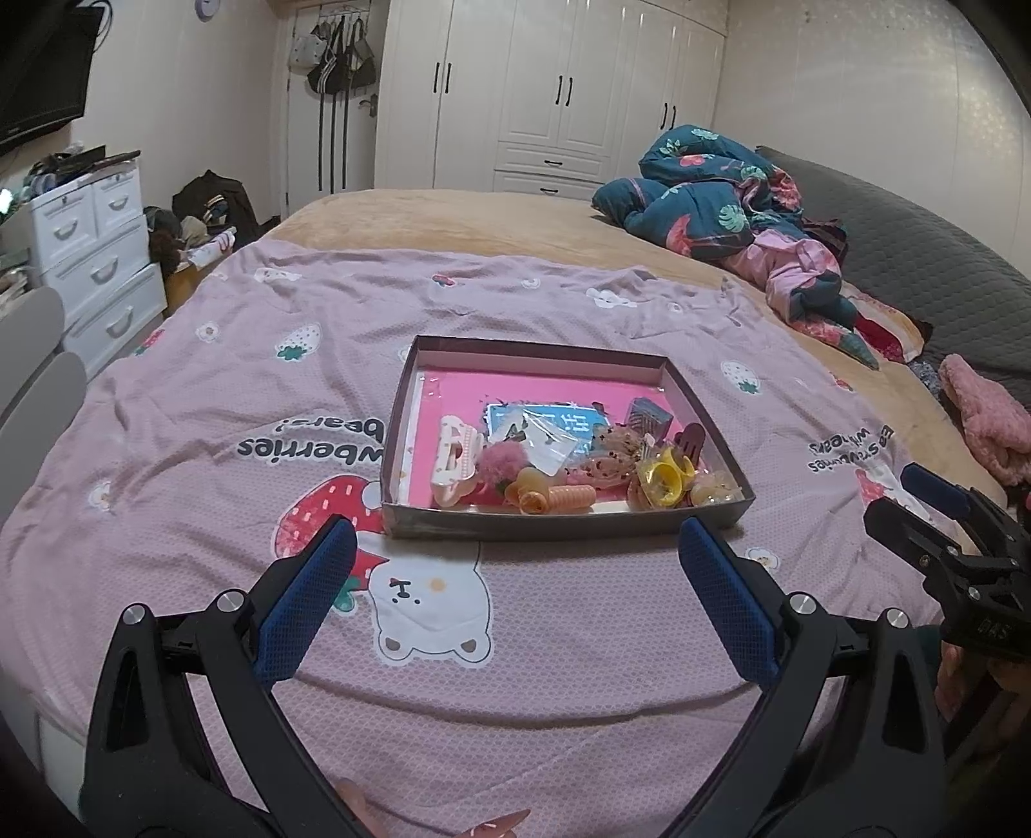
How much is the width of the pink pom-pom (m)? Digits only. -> 0.038
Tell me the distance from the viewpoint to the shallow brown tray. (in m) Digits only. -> 0.265
